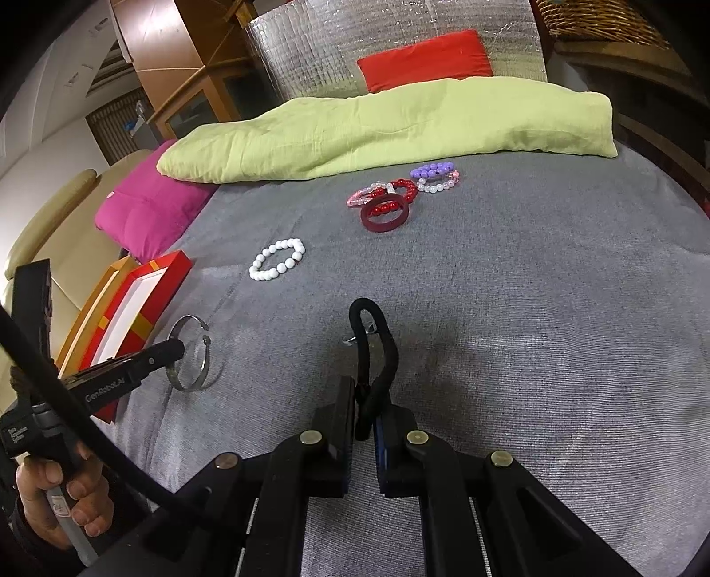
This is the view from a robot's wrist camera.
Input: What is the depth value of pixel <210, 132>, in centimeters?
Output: About 43.0cm from the camera.
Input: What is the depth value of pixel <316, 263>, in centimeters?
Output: I'd estimate 24.0cm.
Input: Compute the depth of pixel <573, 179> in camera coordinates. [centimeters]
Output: Estimated at 21.6cm.
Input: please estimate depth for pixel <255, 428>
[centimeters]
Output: Depth: 15.0cm.
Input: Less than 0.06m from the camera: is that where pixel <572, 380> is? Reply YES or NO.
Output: NO
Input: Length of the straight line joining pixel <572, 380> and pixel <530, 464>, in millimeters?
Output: ~50mm
